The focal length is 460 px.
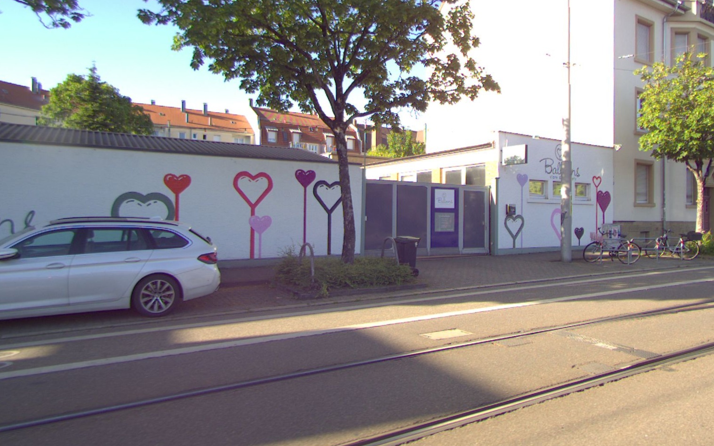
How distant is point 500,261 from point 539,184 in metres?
5.50

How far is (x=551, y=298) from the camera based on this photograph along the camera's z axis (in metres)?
8.24

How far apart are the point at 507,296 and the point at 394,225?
19.9ft

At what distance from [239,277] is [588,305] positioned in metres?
6.77

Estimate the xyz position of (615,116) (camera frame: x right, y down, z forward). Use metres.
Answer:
(11.32, -4.47, 20.12)

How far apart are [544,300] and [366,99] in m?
6.54

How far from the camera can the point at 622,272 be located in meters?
12.3

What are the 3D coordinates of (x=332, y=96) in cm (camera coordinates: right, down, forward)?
(-54, -273, 1027)

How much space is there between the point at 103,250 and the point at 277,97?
5.69m

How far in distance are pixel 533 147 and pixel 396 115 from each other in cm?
758

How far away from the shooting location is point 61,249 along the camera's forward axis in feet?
26.3

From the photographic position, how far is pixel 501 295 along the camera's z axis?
28.6ft

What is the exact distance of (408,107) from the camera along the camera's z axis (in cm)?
1134

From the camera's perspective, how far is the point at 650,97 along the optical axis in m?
17.9

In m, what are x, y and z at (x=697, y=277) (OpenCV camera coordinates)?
(8.11, 1.25, 11.08)

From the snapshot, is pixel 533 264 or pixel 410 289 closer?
pixel 410 289

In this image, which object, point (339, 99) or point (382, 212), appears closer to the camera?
point (339, 99)

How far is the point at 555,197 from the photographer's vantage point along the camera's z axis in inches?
708

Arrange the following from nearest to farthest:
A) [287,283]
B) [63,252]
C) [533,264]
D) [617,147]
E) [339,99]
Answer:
[63,252] → [287,283] → [339,99] → [533,264] → [617,147]

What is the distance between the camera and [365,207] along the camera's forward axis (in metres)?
14.0

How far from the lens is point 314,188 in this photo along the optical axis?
1274 cm

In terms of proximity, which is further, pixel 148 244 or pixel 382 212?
pixel 382 212

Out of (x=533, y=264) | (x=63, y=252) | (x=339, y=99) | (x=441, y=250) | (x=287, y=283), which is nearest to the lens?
(x=63, y=252)
